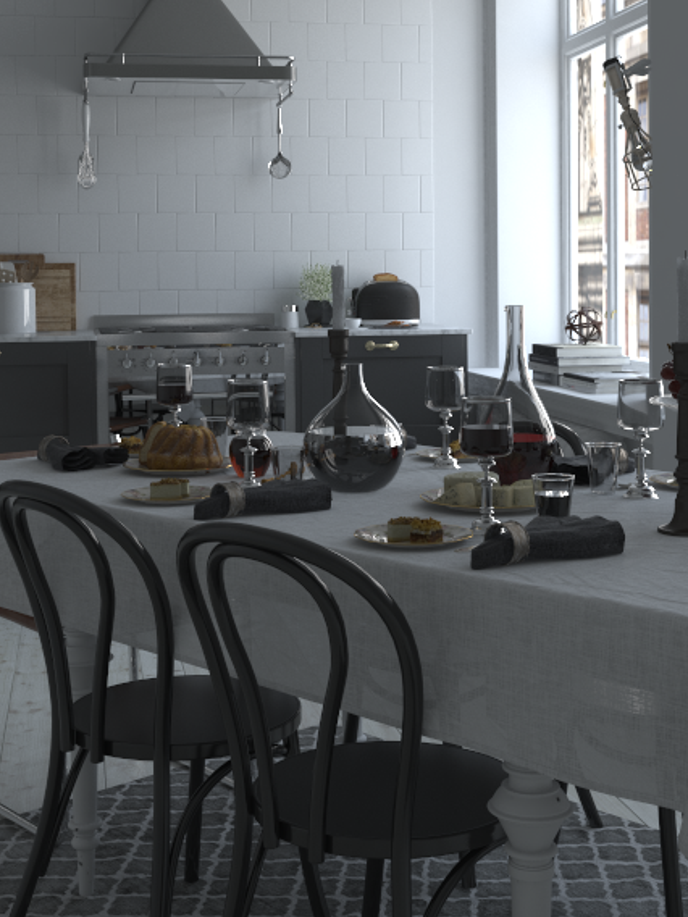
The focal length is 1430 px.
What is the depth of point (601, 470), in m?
2.622
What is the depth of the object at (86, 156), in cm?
601.0
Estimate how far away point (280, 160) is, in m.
6.172
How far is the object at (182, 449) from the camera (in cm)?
304.0
